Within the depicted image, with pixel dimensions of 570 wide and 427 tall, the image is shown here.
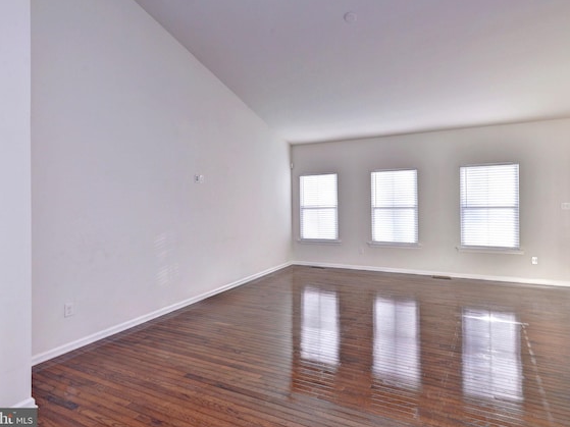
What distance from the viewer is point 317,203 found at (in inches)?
281

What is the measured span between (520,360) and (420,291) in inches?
86.5

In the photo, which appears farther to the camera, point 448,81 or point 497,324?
point 448,81

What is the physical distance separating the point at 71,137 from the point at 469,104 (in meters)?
5.13

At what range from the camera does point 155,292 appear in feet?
13.2

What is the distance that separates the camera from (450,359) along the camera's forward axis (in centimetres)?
278

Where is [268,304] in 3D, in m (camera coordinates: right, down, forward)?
(-0.22, 1.23, 4.49)

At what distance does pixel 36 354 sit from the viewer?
2820mm

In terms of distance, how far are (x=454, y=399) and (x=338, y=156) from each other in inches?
209

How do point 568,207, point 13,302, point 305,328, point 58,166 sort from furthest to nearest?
point 568,207
point 305,328
point 58,166
point 13,302

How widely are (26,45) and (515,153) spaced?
6.41 m

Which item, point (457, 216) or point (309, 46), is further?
point (457, 216)

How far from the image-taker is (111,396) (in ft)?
7.57

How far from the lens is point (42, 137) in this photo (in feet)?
9.46

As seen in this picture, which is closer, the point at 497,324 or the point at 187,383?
the point at 187,383

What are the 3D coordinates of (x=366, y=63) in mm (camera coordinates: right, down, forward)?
(1048, -1921, 4206)

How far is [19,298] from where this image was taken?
2107mm

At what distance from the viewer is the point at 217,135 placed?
16.6ft

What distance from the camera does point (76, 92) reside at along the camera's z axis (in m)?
3.17

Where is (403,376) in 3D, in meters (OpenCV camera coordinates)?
(0.91, 1.25, 2.51)

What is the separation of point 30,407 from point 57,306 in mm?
1014

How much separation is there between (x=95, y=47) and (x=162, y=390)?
3242 millimetres

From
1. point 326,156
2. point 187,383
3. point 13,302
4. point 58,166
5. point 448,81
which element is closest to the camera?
point 13,302
